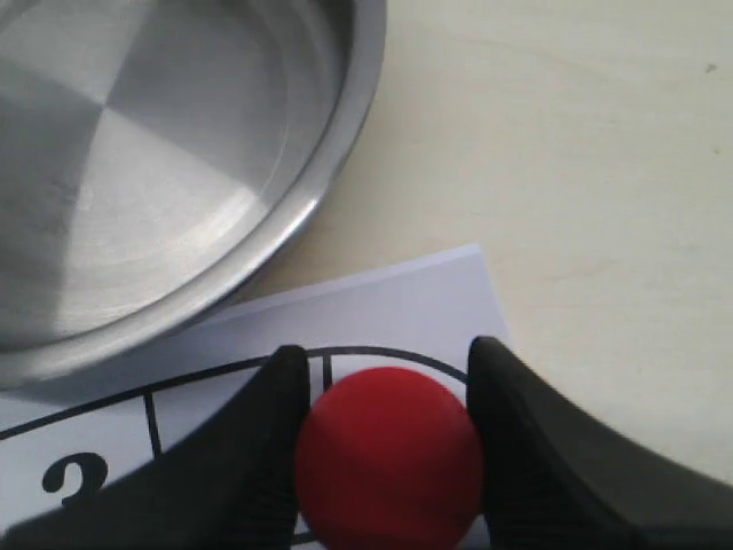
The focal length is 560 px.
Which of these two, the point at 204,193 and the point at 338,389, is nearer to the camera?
the point at 338,389

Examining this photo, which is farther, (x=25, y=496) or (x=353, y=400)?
(x=25, y=496)

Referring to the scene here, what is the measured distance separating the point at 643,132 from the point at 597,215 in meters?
0.032

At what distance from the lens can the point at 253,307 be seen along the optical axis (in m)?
0.164

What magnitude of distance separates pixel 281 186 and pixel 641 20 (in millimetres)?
129

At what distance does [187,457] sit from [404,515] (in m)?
0.042

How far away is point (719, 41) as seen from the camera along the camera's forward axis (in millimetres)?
182

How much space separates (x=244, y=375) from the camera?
159 millimetres

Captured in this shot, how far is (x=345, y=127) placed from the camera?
130 mm

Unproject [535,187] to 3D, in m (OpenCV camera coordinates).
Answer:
(0.051, -0.020, 0.171)

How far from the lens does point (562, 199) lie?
17.0 cm

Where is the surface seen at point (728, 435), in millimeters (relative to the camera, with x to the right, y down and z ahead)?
(95, 48, 149)

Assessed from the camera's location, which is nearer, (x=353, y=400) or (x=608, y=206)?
(x=353, y=400)

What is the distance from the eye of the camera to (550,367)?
0.513 ft

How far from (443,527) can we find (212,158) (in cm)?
12.7

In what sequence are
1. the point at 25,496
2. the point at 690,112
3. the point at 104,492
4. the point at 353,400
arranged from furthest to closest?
the point at 690,112
the point at 25,496
the point at 353,400
the point at 104,492

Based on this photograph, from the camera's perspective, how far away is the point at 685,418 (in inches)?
5.95

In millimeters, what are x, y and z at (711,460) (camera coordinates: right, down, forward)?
(90, 54, 148)

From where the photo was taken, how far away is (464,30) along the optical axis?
0.617 feet

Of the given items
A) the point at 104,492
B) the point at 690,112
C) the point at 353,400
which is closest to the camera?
the point at 104,492

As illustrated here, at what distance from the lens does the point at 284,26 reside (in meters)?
0.187

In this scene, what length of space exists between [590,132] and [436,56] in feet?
0.178

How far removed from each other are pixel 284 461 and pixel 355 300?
7.3cm
